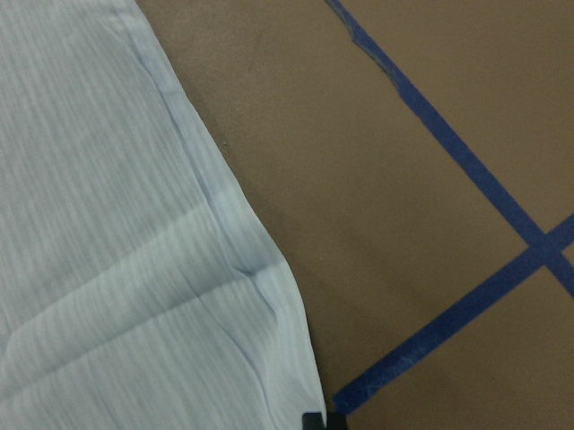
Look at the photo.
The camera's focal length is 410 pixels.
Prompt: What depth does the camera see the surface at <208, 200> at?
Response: 202mm

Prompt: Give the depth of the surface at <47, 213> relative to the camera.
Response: 206mm

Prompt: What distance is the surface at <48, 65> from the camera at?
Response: 227mm

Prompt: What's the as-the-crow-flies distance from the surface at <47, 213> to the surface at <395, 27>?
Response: 205mm

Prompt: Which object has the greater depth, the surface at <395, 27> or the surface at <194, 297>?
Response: the surface at <395, 27>

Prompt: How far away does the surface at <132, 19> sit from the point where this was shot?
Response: 231mm

